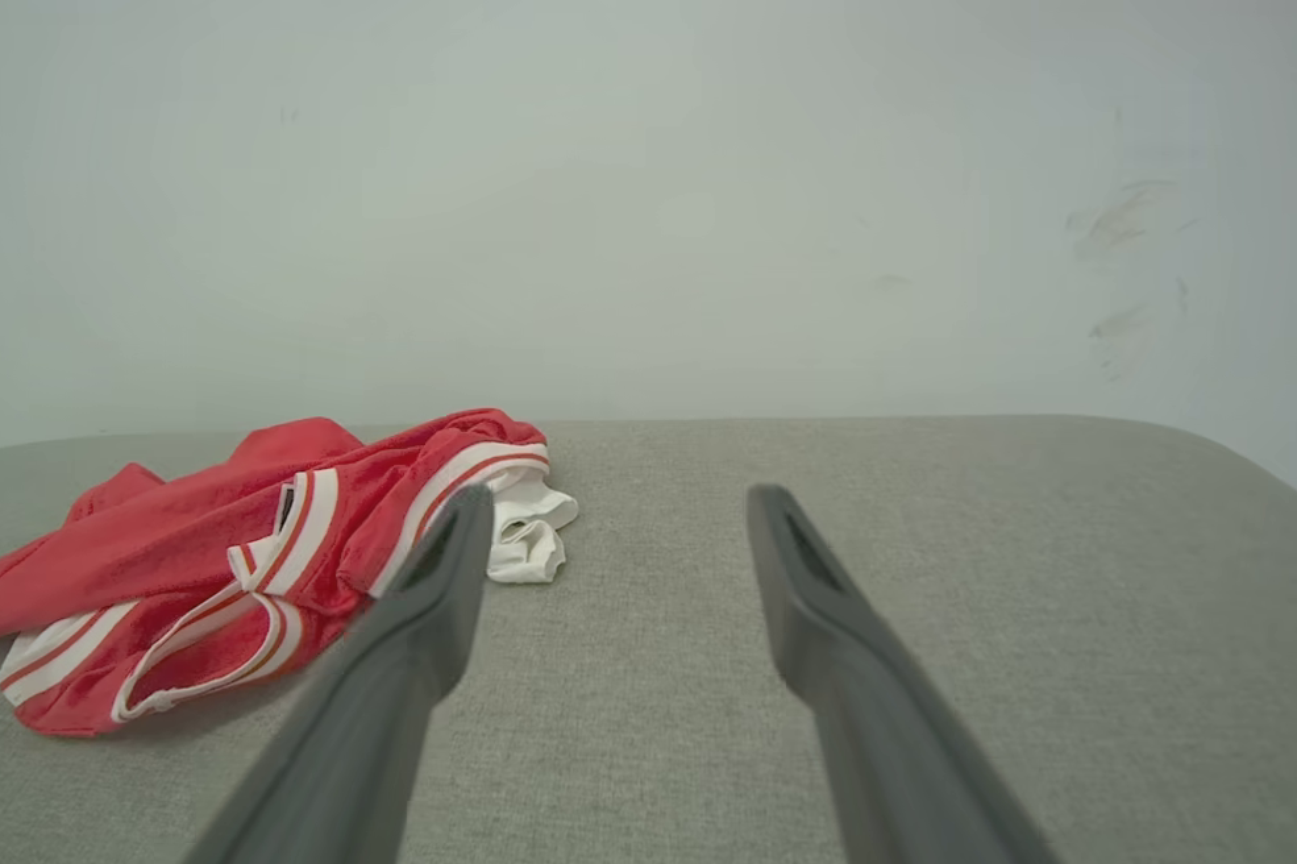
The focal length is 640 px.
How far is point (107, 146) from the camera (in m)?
0.628
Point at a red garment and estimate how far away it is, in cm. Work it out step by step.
Position in the image: (175, 607)
Edge pixels: (4, 635), (546, 457)
Size in the image = sqrt((546 - 4)^2 + (635 - 457)^2) = 570 px
Actual size: about 26.5 cm
Distance from the camera = focal length * actual size / size in the image = 640 * 26.5 / 570 = 29.8 cm
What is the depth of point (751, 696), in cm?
24.8
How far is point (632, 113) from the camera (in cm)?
55.3
